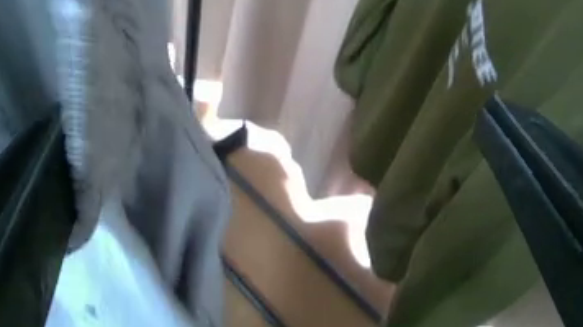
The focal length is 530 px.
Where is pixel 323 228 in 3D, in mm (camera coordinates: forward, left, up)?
(1135, -65, -135)

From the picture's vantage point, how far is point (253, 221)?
3.696ft

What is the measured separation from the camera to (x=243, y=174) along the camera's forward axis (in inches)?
46.50

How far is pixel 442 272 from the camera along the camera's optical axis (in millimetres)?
434

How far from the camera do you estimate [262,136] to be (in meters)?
1.208

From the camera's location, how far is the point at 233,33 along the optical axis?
43.13 inches

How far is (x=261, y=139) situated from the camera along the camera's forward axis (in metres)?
1.211

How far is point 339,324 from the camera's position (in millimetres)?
1040

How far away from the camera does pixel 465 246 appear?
0.397 meters

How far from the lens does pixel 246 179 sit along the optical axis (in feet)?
3.850

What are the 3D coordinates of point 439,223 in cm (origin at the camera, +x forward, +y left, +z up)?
(41.4, -11.1, -4.5)
